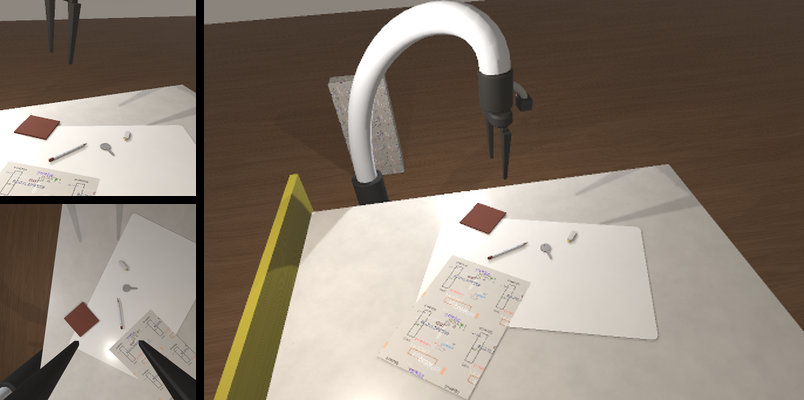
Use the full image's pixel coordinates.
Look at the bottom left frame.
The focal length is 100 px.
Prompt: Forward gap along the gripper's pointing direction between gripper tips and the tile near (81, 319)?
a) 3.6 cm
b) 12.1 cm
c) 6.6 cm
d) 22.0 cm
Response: d)

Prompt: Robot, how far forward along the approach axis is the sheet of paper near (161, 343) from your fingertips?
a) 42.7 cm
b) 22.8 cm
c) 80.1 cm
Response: b)

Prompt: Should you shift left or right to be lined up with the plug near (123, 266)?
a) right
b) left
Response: a)

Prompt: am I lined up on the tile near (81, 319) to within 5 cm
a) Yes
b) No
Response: b)

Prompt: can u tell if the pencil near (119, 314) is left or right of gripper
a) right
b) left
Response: a)

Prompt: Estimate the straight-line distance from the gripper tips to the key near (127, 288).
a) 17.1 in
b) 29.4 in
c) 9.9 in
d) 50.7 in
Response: c)

